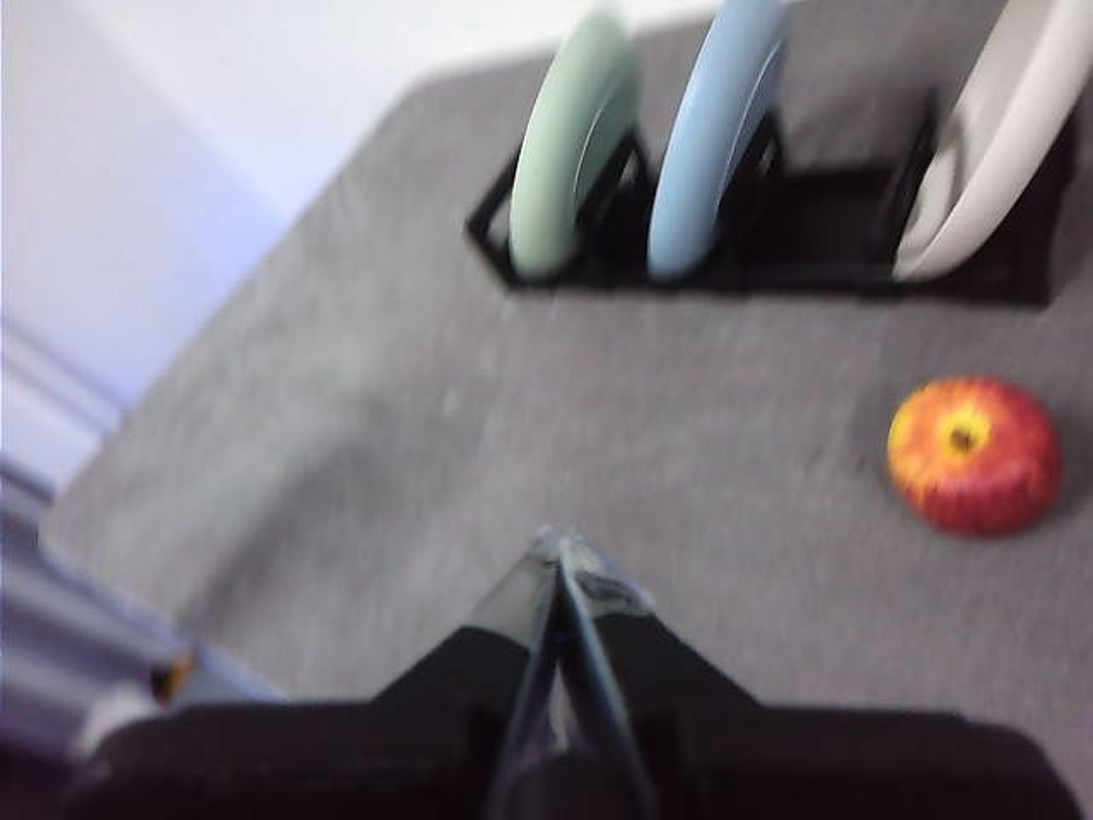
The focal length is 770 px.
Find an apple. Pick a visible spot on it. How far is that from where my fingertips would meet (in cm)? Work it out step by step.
Where the fingertips would meet: pixel (559, 555), depth ≈ 13.4 cm
Apple: pixel (974, 445), depth ≈ 33.5 cm
Ahead = object depth - fingertip depth = 33.5 - 13.4 = 20.1 cm
Right of the fingertips ≈ 17.9 cm
Down from the fingertips ≈ -1.0 cm
Straight-line distance = √(ahead² + right² + down²) = √(20.1² + 17.9² + (-1.0)²) = 26.9 cm
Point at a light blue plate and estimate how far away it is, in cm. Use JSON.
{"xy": [742, 58], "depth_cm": 39.8}
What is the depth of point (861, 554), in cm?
39.2
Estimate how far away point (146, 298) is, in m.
1.459
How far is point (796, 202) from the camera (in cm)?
55.9
